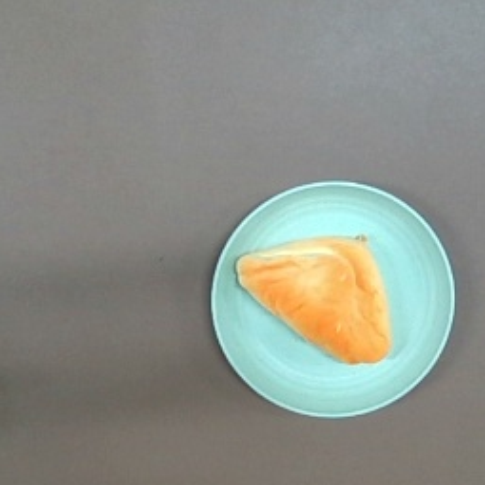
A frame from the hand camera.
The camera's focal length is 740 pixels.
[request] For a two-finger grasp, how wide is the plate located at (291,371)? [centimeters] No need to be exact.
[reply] 20 cm
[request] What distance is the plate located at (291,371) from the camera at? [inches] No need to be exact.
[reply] 25 in
